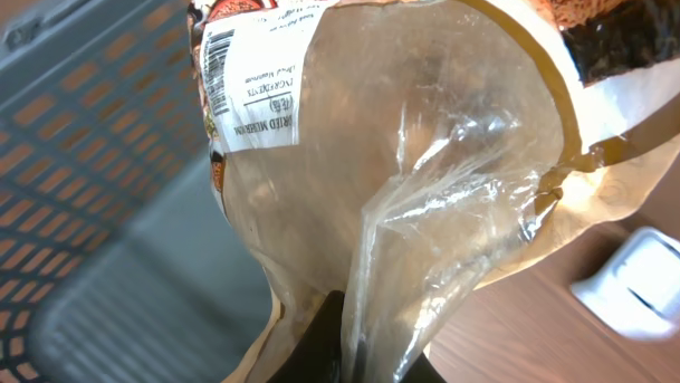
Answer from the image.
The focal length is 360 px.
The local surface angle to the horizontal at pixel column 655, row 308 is 17°.
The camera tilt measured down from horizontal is 73°.
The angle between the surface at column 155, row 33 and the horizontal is 83°.
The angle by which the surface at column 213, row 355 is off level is 2°.
